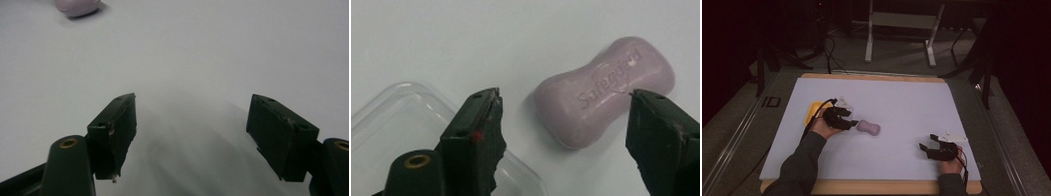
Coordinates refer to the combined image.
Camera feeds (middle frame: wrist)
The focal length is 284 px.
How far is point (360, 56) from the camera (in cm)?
21.4
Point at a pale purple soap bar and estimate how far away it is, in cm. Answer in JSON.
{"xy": [603, 89], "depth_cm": 17.0}
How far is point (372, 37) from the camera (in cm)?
22.2
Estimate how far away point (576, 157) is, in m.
0.18
